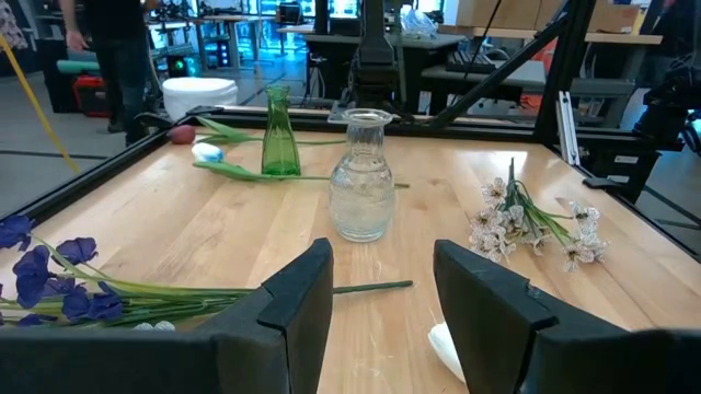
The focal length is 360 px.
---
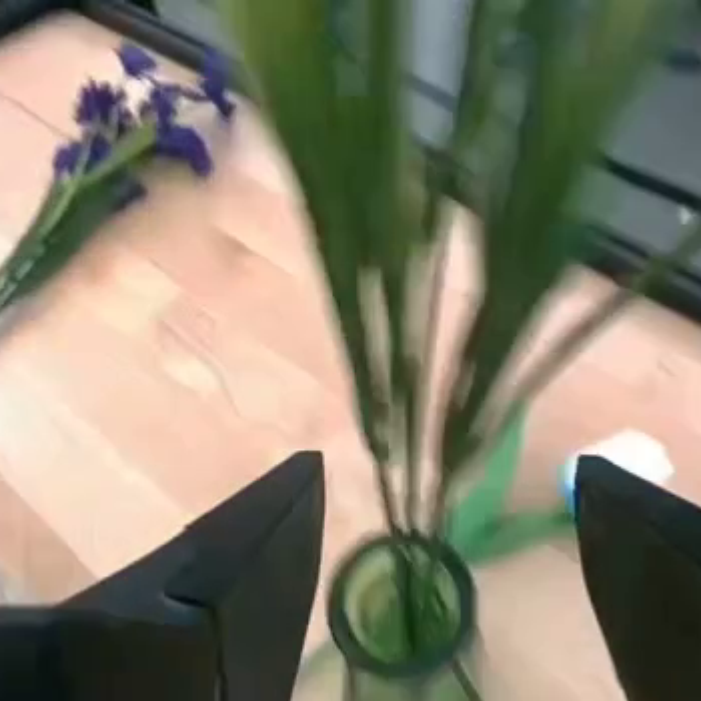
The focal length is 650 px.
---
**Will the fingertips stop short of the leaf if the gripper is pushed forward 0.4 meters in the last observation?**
no

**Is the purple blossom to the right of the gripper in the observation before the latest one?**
no

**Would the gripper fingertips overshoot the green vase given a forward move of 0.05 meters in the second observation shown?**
yes

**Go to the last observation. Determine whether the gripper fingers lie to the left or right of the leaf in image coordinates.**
left

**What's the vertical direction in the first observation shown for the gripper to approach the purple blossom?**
down

